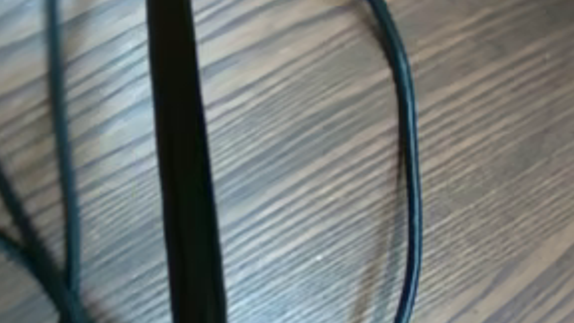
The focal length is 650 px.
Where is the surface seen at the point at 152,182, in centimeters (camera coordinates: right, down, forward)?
(-4.3, 0.7, 20.6)

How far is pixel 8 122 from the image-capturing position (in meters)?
0.187

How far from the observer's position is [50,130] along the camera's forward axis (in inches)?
7.56

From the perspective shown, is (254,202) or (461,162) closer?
(254,202)

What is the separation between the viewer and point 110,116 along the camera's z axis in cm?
19.8

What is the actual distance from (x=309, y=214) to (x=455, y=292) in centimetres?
7.0

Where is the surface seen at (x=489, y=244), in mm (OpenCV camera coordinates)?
(76, 32, 258)

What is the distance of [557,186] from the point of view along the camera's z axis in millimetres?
265

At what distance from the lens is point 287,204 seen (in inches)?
8.83

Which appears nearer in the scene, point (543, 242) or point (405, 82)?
point (405, 82)

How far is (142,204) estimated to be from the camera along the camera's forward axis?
0.674 ft

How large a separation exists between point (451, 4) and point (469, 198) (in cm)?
6.9

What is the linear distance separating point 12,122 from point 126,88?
0.118 ft

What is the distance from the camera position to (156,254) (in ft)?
0.687

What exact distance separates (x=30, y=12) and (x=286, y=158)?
92 mm

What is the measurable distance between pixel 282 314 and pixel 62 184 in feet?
0.294

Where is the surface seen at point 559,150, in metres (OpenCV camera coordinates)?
(0.102, -0.003, 0.263)

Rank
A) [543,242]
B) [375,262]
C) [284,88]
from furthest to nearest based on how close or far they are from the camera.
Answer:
1. [543,242]
2. [375,262]
3. [284,88]

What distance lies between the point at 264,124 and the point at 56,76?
0.068 m

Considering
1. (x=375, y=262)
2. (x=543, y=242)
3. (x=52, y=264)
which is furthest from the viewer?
(x=543, y=242)

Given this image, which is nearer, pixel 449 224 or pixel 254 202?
pixel 254 202

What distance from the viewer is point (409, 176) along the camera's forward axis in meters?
0.240

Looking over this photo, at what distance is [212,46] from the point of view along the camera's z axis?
208 mm
